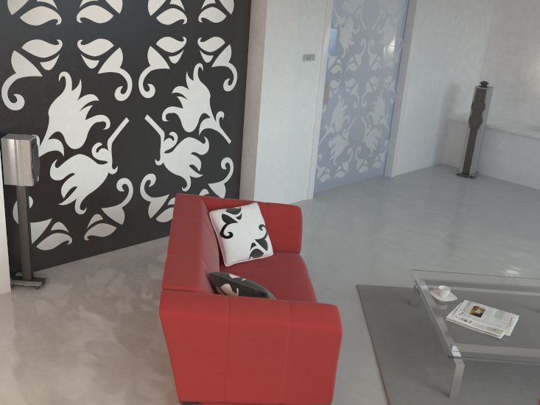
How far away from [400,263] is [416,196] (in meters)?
2.00

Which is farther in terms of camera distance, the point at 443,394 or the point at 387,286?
the point at 387,286

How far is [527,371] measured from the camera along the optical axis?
4153 mm

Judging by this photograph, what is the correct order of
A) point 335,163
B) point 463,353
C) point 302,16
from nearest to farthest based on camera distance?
point 463,353 < point 302,16 < point 335,163

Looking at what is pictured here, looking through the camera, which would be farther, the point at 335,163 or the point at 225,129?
the point at 335,163

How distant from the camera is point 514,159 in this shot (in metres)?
8.20

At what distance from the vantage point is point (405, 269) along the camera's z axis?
552 cm

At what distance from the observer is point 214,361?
329 centimetres

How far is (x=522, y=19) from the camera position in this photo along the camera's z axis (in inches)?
332

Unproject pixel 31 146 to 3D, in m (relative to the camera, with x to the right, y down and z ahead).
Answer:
(-1.61, -0.38, 4.35)

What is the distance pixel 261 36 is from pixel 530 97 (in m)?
4.40

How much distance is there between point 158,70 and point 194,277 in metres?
2.38

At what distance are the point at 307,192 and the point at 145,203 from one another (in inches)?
83.2

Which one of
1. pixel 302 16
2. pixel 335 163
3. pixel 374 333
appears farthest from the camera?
pixel 335 163

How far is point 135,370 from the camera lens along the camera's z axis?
3818 millimetres

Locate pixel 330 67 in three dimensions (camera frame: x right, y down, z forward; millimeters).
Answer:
(623, -1400, 6866)

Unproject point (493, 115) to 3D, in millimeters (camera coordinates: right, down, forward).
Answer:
(2978, -1159, 8905)

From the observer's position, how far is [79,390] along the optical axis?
11.8 ft

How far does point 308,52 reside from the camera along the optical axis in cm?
643

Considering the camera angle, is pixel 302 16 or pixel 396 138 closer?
pixel 302 16

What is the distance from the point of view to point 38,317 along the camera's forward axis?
4.31 metres

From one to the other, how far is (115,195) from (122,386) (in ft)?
6.57

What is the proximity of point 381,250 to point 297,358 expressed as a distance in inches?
107
